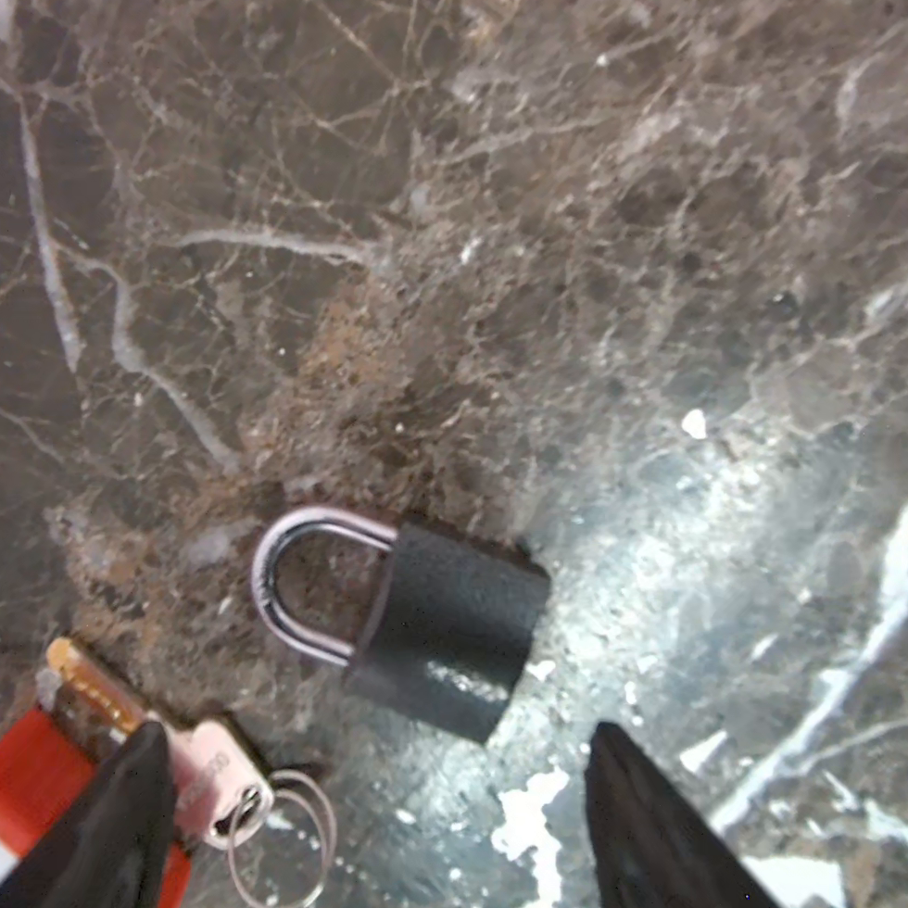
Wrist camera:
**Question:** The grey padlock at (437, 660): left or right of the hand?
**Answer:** right

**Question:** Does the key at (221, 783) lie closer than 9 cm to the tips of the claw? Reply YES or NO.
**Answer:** YES

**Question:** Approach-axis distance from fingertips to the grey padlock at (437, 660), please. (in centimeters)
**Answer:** about 1.6 cm

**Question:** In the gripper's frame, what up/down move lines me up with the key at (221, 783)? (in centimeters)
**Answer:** down: 3.1 cm

